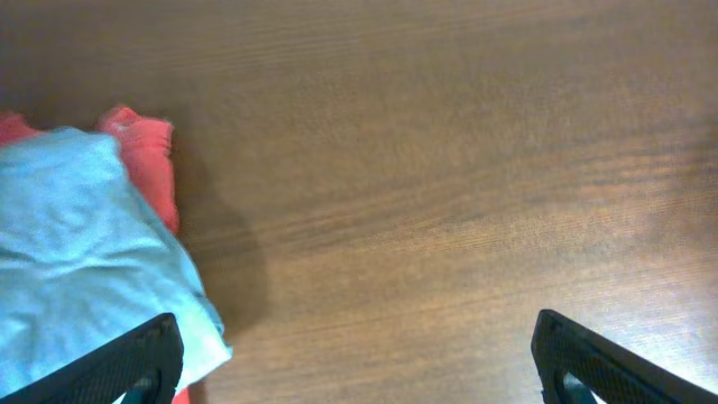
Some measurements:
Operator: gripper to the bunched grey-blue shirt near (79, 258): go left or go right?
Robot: left
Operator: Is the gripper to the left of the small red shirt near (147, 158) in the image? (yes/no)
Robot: no
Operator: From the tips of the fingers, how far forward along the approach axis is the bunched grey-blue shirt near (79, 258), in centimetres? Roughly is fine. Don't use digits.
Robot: twelve centimetres
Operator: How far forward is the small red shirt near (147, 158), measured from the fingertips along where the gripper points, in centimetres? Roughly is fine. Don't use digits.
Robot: nineteen centimetres
